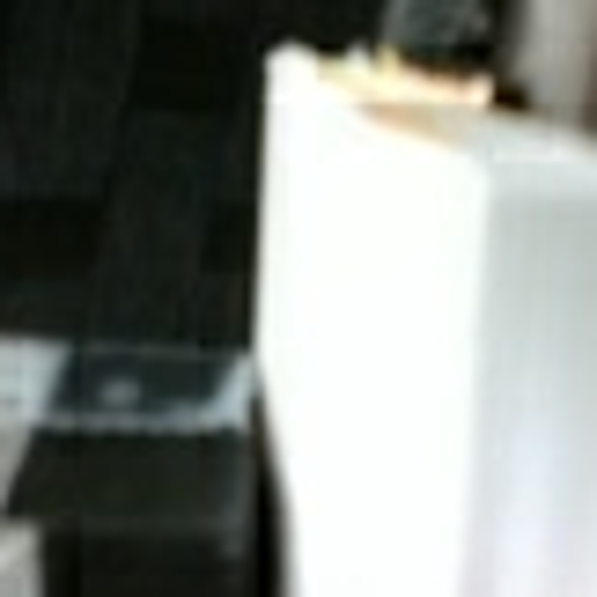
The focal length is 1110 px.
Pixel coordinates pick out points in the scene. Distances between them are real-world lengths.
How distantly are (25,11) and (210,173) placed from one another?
0.257ft

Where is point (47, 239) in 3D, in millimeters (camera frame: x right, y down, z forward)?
(-78, -19, 352)

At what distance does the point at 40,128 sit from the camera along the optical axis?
33.3cm

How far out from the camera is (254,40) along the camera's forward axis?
1.134 feet

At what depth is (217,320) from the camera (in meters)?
0.394

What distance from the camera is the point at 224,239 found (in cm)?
37.8

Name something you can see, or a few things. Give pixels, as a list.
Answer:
- white block (453,416)

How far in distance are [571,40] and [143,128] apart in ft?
0.518

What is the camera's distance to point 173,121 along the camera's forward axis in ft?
1.143

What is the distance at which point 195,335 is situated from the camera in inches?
15.50

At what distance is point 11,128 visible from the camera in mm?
329

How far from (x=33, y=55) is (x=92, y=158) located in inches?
1.46

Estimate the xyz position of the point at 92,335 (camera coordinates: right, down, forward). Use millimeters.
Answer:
(-69, 12, 377)

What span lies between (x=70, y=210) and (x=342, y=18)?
105mm

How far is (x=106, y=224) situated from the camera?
358 millimetres
